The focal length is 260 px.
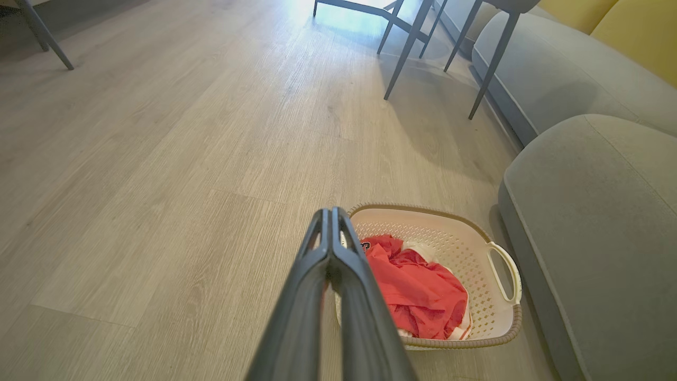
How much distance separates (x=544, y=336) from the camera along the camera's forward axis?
1.745 ft

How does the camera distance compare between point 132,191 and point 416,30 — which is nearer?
point 132,191

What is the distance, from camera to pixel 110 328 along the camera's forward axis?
1.297 ft

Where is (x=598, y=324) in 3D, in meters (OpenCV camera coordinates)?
(0.420, 0.232, 0.385)

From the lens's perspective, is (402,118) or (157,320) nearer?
(157,320)

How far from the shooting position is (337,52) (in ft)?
4.28

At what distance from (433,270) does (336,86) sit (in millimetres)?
828

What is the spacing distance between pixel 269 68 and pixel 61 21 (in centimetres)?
93.0

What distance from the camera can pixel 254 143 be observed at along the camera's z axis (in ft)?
2.50

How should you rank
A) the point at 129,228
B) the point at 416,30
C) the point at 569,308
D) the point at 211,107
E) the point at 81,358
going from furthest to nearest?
the point at 416,30 → the point at 211,107 → the point at 129,228 → the point at 569,308 → the point at 81,358

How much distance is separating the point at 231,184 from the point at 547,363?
31.48 inches

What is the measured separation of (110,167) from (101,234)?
0.647 feet

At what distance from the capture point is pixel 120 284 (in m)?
0.44

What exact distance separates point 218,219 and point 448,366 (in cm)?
54.8

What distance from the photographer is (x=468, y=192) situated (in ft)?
2.62

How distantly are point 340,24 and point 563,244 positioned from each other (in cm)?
162.6

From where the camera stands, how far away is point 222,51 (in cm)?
109.1

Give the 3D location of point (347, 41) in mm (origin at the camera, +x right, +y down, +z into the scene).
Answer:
(61, -777, 1435)

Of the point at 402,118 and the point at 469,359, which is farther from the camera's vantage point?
the point at 402,118

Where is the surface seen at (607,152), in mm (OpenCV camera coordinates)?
(517, -52, 467)

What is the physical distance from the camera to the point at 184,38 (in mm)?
1107

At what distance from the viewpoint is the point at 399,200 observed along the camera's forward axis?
2.362 ft

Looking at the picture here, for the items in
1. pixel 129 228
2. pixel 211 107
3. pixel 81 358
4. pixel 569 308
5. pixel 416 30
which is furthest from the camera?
pixel 416 30
